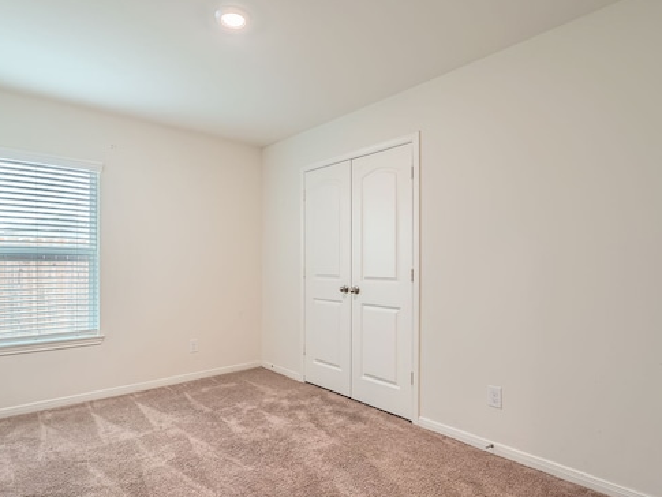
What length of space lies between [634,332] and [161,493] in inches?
99.9

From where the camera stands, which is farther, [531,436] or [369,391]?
[369,391]

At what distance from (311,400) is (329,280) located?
3.58ft

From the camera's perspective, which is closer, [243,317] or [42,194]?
[42,194]

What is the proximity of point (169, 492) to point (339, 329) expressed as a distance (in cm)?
198

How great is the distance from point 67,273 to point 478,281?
3260mm

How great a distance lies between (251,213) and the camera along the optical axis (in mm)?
4545

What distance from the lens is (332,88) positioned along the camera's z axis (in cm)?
310

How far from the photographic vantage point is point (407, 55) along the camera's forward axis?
2638mm

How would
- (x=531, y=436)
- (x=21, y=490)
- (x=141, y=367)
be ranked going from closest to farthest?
(x=21, y=490), (x=531, y=436), (x=141, y=367)

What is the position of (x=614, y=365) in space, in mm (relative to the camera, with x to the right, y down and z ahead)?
(1449, 602, 2114)

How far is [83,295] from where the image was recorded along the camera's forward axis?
11.0ft

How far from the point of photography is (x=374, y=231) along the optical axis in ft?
11.0

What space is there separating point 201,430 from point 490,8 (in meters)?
3.16

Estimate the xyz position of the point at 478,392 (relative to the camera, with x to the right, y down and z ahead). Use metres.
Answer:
(0.96, 0.94, 2.64)

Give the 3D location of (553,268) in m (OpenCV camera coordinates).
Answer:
(1.26, 0.12, 2.35)

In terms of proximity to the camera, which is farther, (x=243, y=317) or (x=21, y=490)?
(x=243, y=317)

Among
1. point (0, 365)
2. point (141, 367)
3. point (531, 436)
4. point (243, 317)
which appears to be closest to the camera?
point (531, 436)

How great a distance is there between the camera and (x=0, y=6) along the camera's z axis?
2.03 m

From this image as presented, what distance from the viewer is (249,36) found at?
2.37m

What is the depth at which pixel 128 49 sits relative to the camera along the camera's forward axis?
2459 mm

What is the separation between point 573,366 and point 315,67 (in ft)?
7.96

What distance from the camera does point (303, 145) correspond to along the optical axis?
13.5 feet
